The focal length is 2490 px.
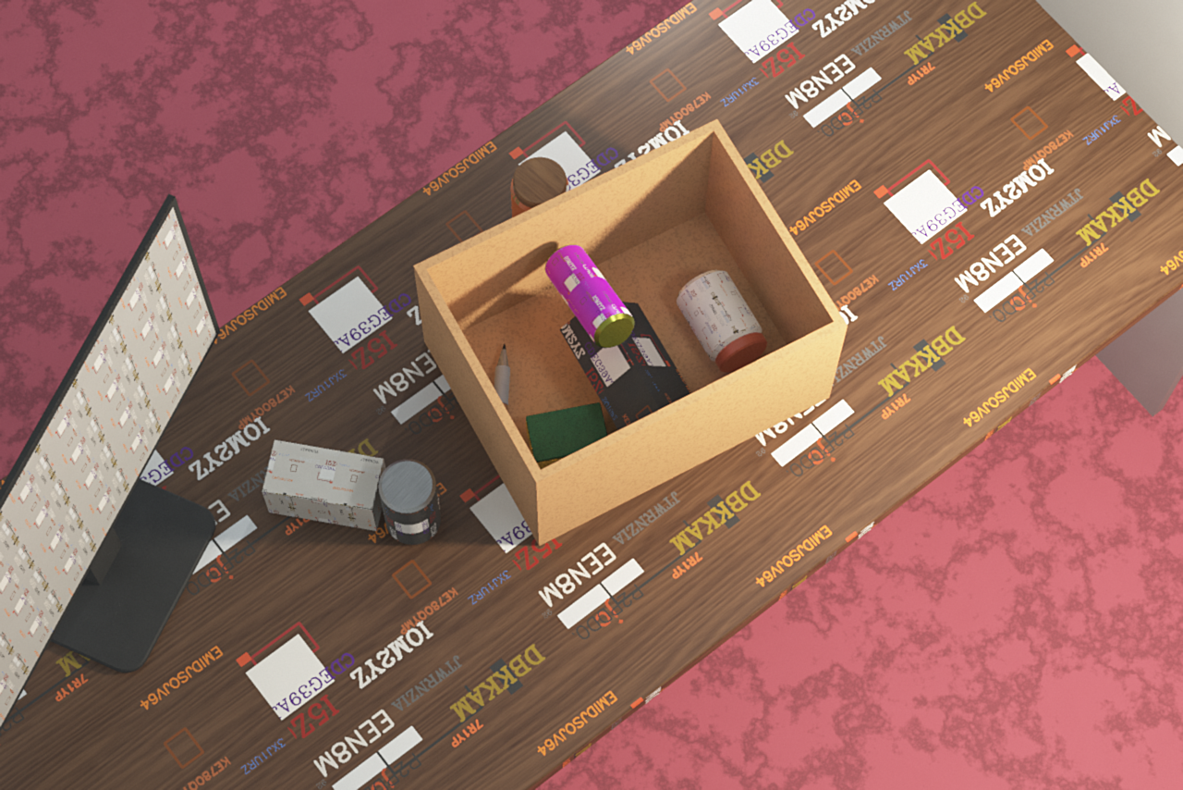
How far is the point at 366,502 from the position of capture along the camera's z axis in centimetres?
289.3

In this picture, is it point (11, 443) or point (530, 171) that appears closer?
point (530, 171)

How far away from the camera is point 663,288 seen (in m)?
3.077

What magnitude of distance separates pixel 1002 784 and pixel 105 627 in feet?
4.328

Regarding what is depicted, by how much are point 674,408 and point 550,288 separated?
0.358 meters

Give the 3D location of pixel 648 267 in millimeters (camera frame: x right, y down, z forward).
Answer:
(71, -158, 3087)

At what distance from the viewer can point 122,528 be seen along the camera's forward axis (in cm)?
294.8

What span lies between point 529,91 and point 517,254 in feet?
3.334

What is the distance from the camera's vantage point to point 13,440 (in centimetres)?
368.1

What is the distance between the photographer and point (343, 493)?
289.7 cm

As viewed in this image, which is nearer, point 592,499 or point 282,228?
point 592,499

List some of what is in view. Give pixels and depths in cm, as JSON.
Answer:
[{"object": "box", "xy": [323, 485], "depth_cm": 290.1}, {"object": "sponge", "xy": [564, 432], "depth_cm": 296.3}]

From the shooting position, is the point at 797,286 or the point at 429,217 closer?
the point at 797,286

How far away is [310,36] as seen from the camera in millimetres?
3940

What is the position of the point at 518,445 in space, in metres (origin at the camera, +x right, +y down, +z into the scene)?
(-0.081, 0.056, 2.766)

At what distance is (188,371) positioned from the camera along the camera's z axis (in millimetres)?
2884

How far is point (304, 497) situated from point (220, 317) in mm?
922

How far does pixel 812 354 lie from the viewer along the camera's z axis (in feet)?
9.355
